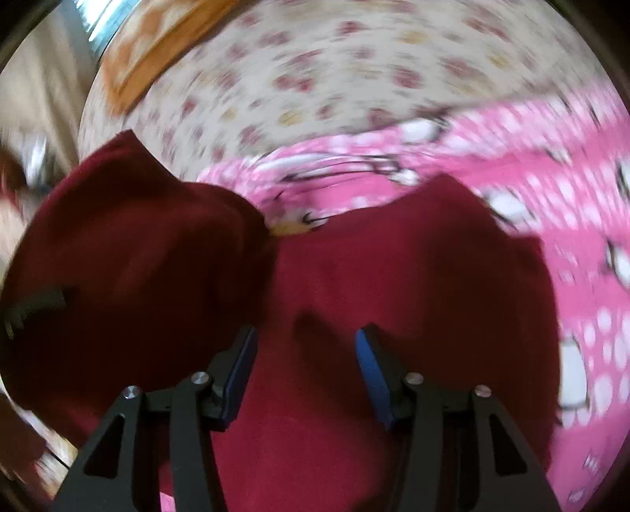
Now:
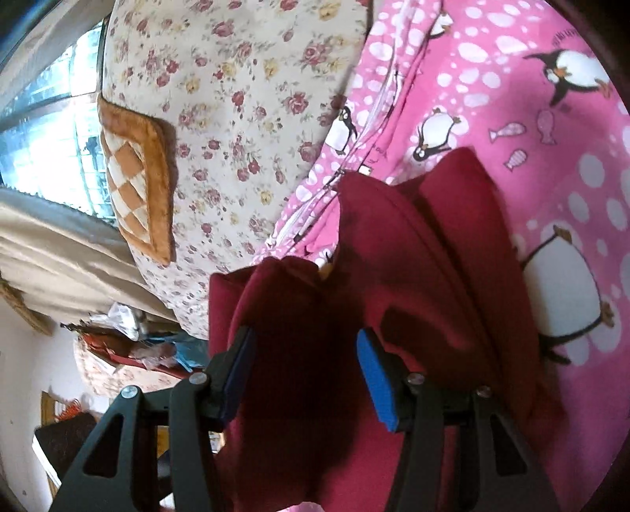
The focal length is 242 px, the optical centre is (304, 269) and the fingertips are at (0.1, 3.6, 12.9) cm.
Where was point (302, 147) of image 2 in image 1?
[375, 110]
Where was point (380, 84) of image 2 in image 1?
[490, 137]
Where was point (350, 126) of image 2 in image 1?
[438, 137]
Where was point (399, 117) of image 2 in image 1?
[482, 170]
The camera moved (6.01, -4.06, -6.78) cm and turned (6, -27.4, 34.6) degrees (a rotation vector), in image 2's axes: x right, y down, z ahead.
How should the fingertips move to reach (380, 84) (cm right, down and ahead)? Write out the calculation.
Same point in image 1: (490, 137)
Lens distortion: too large to triangulate
Estimated depth: about 15.7 cm
Right of the camera: about 6.7 cm
Down from the camera: about -16.1 cm
From the fingertips = (right, down, depth) - fingertips = (6.7, -16.1, 15.7) - (0.1, 3.6, 12.9) = (6.6, -19.7, 2.8) cm
Between the fingers? no
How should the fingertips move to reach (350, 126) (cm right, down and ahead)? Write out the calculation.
Same point in image 1: (438, 137)
Lens distortion: noticeable, but triangulation still works here
With the camera's turn undone = (438, 137) rotated by (-6, 27.4, -34.6) degrees = (480, 22)
Parallax in x = 480 - 350 = 130 px
Pixels from centre = 480 - 304 = 176 px
Depth = (focal length * move right - pixels from centre * move ahead) / parallax = (242 * 6.01 - 176 * (-6.78)) / 130 = (1454.42 - (-1193.28)) / 130 = 2647.7 / 130 = 20.4 cm
Right of the camera: about 4.5 cm
Down from the camera: about -14.0 cm
From the fingertips = (right, down, depth) - fingertips = (4.5, -14.0, 20.4) - (0.1, 3.6, 12.9) = (4.4, -17.6, 7.5) cm
Between the fingers? no
